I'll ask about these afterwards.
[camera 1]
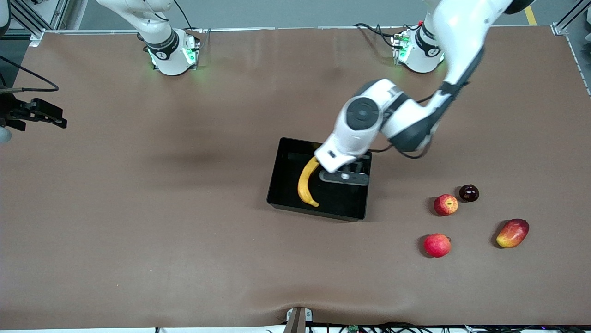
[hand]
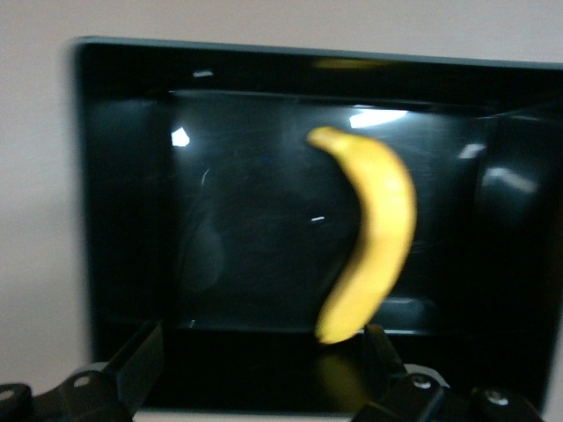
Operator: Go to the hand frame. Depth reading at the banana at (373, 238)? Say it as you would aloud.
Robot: eleven inches
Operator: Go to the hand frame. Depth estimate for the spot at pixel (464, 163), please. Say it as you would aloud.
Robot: twelve inches
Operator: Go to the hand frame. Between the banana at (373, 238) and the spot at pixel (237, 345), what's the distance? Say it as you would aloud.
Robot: six inches
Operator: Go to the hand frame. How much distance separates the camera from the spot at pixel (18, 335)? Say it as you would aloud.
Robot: thirteen inches
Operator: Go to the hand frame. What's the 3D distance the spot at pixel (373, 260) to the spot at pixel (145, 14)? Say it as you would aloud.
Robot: eleven inches
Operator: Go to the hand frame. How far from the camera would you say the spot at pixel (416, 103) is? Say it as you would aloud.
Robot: twelve inches
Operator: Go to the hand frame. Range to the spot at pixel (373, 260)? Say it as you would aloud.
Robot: eleven inches
